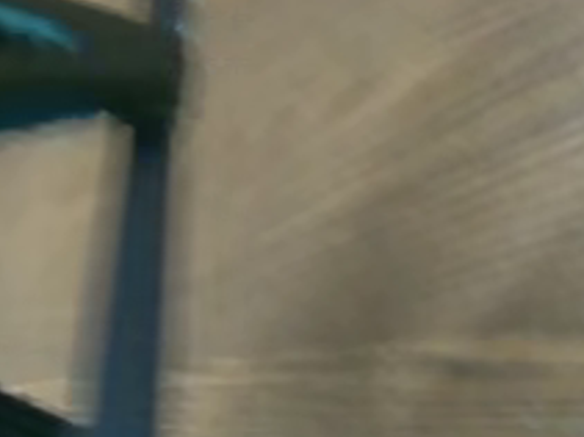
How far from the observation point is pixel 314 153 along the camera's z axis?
1.392 feet

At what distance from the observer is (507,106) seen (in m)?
0.351

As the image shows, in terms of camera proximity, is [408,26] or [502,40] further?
[408,26]

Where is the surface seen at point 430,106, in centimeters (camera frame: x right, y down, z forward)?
(5.6, -4.5, 37.9)

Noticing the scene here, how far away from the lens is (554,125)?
0.333 m

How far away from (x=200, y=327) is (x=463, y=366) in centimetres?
16.4

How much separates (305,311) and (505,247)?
0.341ft

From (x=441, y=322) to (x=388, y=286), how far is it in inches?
1.28

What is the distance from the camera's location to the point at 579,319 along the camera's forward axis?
12.05 inches

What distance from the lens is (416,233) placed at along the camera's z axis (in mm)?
367

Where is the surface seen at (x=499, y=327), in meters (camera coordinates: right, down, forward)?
(0.075, 0.040, 0.328)

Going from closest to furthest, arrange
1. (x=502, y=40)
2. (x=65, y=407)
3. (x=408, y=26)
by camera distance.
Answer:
(x=502, y=40) < (x=408, y=26) < (x=65, y=407)

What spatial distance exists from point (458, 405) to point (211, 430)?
14.6 cm

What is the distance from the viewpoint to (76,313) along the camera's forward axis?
1.818 ft

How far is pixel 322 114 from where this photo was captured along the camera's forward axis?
0.426 meters

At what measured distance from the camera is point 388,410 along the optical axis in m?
0.356

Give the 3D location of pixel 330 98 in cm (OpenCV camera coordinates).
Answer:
(1.7, -5.5, 42.5)

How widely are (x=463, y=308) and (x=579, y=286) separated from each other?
48 mm

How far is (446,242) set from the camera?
356mm

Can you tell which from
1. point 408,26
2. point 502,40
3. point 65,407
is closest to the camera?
point 502,40

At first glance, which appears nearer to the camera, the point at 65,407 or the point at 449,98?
the point at 449,98

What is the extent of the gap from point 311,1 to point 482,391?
21.8 centimetres

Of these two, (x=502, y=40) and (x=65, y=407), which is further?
(x=65, y=407)
